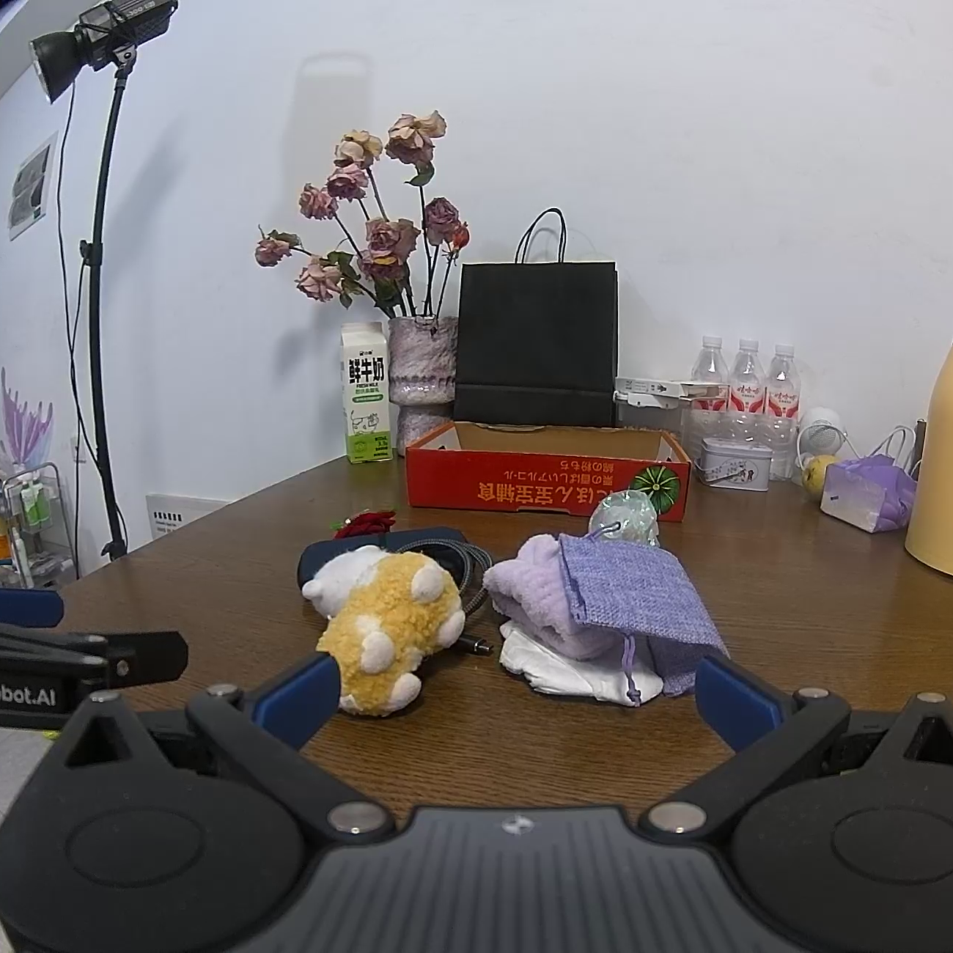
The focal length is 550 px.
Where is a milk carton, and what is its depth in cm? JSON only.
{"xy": [365, 345], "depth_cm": 83.2}
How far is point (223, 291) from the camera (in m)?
1.03
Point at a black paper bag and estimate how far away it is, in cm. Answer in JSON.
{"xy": [536, 329], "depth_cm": 80.5}
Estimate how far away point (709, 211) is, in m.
0.77
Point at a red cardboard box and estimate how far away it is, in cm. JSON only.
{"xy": [463, 465], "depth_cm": 61.9}
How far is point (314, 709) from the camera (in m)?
0.12
